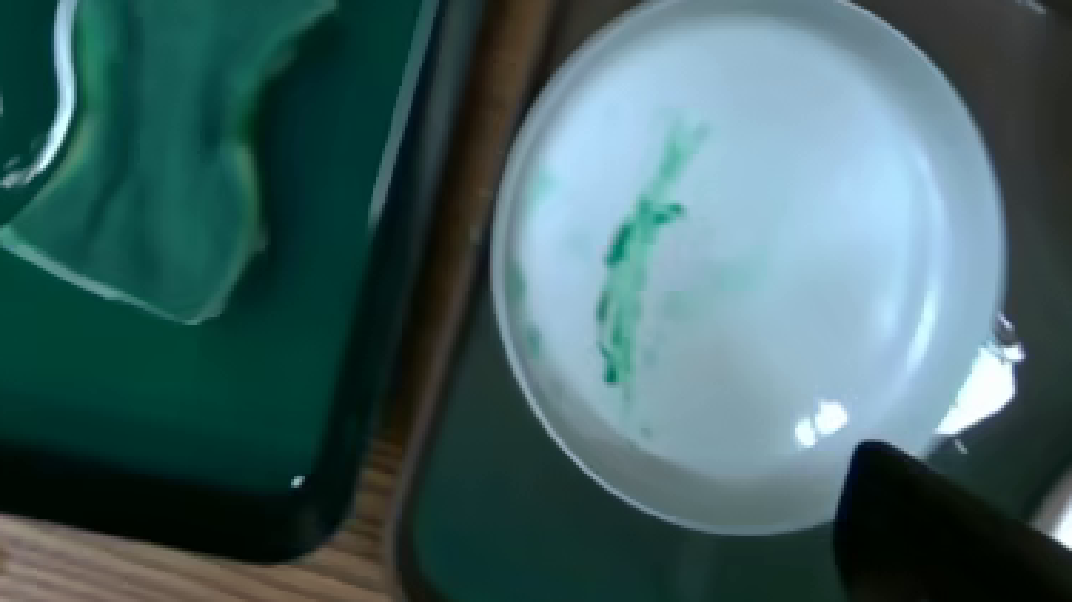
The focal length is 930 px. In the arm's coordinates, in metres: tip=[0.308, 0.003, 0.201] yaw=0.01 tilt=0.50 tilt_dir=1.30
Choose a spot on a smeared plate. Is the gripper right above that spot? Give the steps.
Smeared plate: pixel (748, 249)
Spot straight below the gripper: (304, 282)
Error right in the picture ≈ 0.157 m
Error up in the picture ≈ 0.010 m
Picture right, in the arm's axes = (cos(yaw), sin(yaw)) = (cos(0.01), sin(0.01)) = (1.000, 0.010)
Picture up, in the arm's axes = (-sin(yaw), cos(yaw)) = (-0.010, 1.000)
Move = error right × picture right + error up × picture up = 0.157 × (1.000, 0.010) + 0.010 × (-0.010, 1.000) = (0.157, 0.012) m
Goal = tip + move = (0.308, 0.003) + (0.157, 0.012) = (0.465, 0.015) m
Distance to move = √(0.157² + 0.012²) = 0.157 m
Lined up (within 0.02 m)? 0.157 ≥ 0.02, so no
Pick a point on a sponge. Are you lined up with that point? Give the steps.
Sponge: pixel (195, 9)
Spot straight below the gripper: (304, 282)
Error right in the picture ≈ -0.034 m
Error up in the picture ≈ 0.083 m
Picture right, in the arm's axes = (cos(yaw), sin(yaw)) = (cos(0.01), sin(0.01)) = (1.000, 0.010)
Picture up, in the arm's axes = (-sin(yaw), cos(yaw)) = (-0.010, 1.000)
Move = error right × picture right + error up × picture up = -0.034 × (1.000, 0.010) + 0.083 × (-0.010, 1.000) = (-0.035, 0.083) m
Goal = tip + move = (0.308, 0.003) + (-0.035, 0.083) = (0.273, 0.086) m
Distance to move = √((-0.035)² + 0.083²) = 0.090 m
Lined up (within 0.02 m)? 0.090 ≥ 0.02, so no
